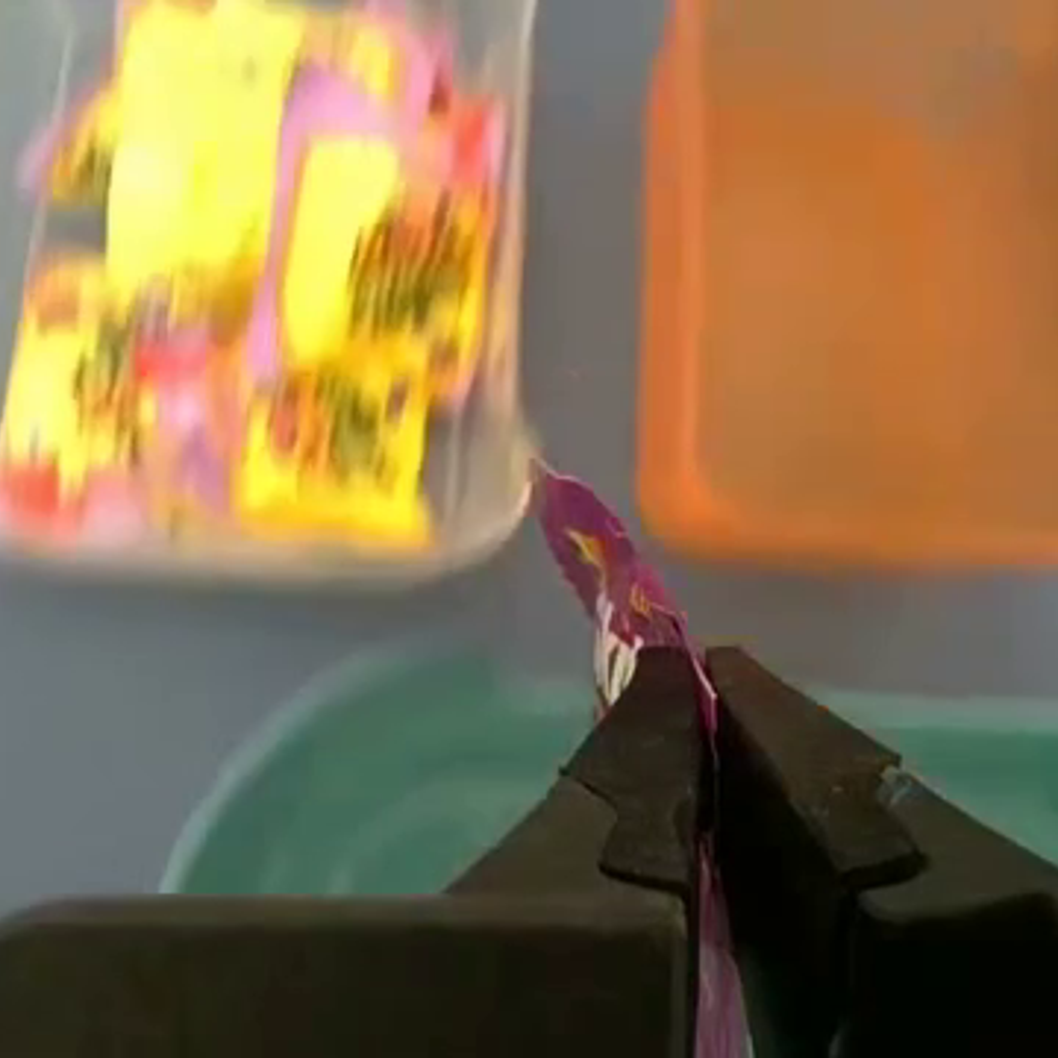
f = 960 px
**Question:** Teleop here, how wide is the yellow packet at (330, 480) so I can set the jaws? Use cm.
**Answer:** 4.6

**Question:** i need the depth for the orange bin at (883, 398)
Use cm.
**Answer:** 32.4

